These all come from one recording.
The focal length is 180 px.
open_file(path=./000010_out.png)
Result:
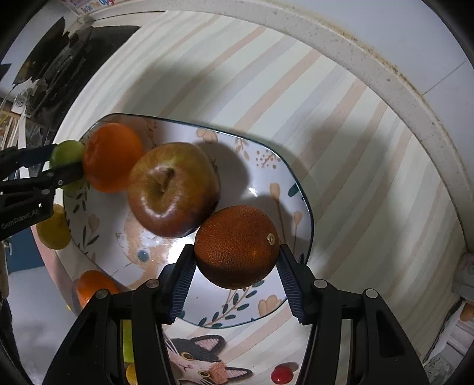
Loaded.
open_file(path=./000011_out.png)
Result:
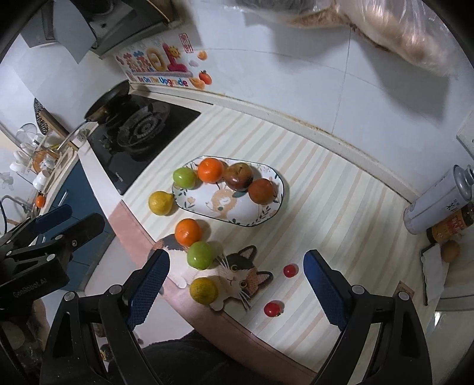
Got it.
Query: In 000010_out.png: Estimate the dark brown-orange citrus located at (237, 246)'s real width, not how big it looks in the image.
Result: 5.0cm wide.
